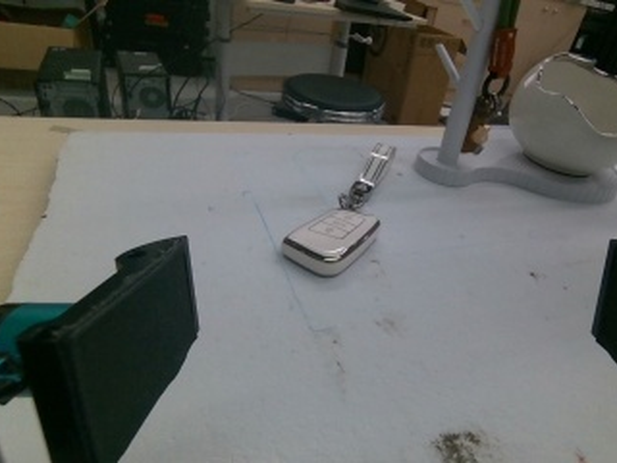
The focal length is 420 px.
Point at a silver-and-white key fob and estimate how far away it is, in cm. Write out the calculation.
Location: (326, 245)
Endpoints: (314, 220), (354, 260)
Size in the image = sqrt((354 - 314)^2 + (260 - 220)^2) = 57 px
Real size ≈ 3.8 cm
Distance from the camera = focal length * real size / size in the image = 420 * 3.8 / 57 = 28.0 cm
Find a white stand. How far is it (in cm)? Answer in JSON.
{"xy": [509, 168], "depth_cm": 41.8}
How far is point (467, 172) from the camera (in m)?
0.40
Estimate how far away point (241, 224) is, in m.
0.29
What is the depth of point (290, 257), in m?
0.26
